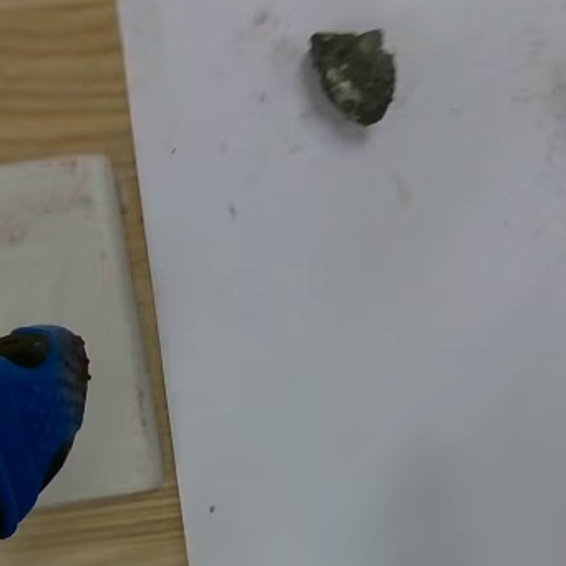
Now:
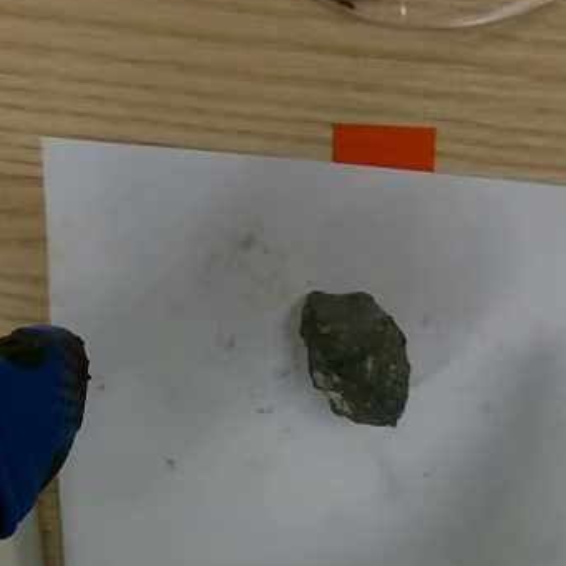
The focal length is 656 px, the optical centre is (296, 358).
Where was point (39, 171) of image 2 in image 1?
out of view
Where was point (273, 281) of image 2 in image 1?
[284, 44]
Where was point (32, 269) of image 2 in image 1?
[113, 70]
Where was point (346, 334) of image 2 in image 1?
[343, 40]
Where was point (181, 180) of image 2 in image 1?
out of view
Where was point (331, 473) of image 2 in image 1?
[355, 193]
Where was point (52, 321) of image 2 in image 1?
[131, 107]
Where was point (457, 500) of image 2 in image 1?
[454, 196]
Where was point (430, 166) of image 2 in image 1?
out of view
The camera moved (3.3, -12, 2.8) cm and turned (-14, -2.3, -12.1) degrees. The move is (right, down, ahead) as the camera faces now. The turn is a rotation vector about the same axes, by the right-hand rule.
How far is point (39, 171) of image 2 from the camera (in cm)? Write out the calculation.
Match in image 1: out of view, so can't triangulate
Estimated depth: about 13.2 cm
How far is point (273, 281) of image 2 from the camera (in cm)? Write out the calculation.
Match in image 1: (284, 44)
Lens distortion: small
With the camera's turn undone = (284, 44) rotated by (14, 2.3, 12.1) degrees = (407, -175)
Parallax in y = -175 - 281 = -456 px
Pixels from centre = -175 - 358 = -533 px
Depth = (focal length * move down - pixels from centre * move ahead) / parallax = (656 * (-12) - (-533) * 2.8) / (-456) = (-7872 - (-1492.4)) / (-456) = -6379.6 / (-456) = 14.0 cm
